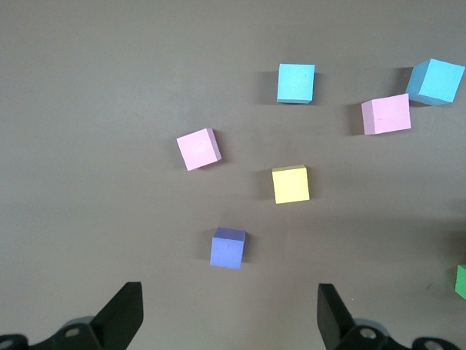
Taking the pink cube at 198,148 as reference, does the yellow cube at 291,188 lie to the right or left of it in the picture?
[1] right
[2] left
1
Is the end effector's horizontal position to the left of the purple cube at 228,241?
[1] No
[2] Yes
1
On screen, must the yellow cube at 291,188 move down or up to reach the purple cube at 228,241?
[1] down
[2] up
1
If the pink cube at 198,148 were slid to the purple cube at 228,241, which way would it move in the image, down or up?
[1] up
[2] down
2
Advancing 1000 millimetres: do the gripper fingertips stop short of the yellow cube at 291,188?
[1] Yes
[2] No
2
